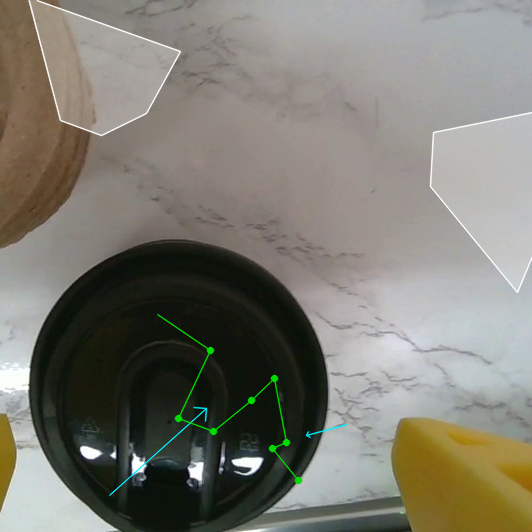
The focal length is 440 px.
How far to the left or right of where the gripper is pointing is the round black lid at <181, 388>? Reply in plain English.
Maybe 0.6 cm to the left.

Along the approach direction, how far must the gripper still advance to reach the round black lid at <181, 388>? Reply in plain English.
2.4 cm ahead.

